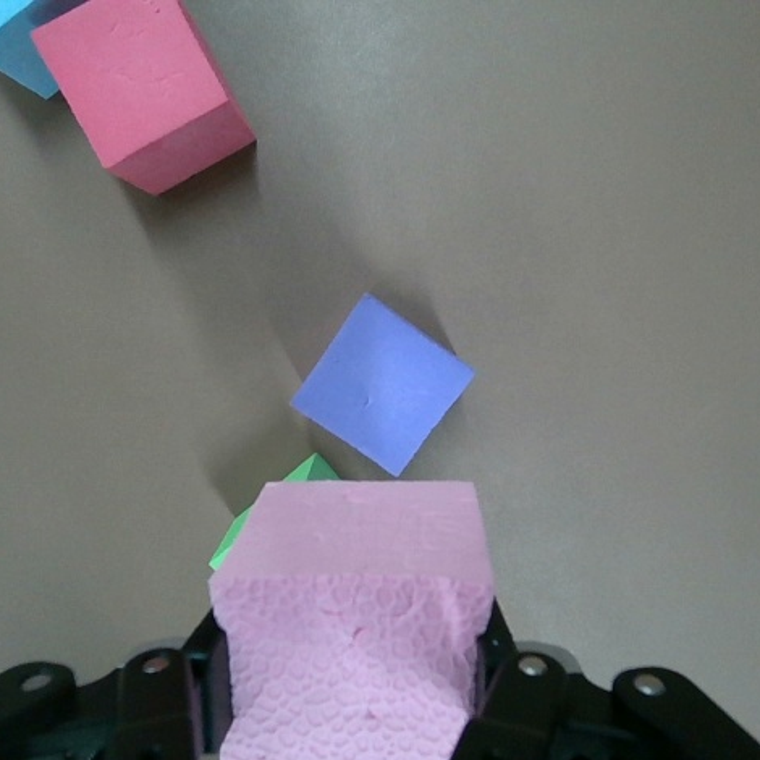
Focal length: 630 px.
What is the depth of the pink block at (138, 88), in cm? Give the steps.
Physical size ≈ 6.0 cm
Opposite edges: (80, 121), (208, 50)
Size in pixels = sqrt((208 - 80)^2 + (121 - 50)^2) = 146 px
Distance = focal length * physical size / size in pixels = 630 * 6.0 / 146 = 25.9 cm
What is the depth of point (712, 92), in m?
0.32
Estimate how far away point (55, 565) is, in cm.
34.5
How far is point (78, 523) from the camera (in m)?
0.34
